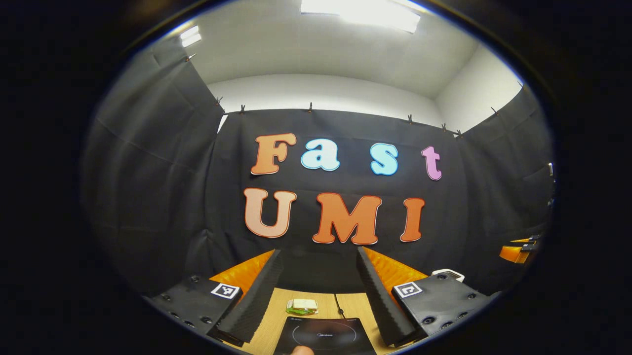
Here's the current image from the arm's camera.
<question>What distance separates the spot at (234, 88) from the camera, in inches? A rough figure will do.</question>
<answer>94 inches</answer>
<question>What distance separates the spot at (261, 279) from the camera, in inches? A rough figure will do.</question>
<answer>3 inches</answer>
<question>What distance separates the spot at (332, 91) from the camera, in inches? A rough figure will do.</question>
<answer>86 inches</answer>
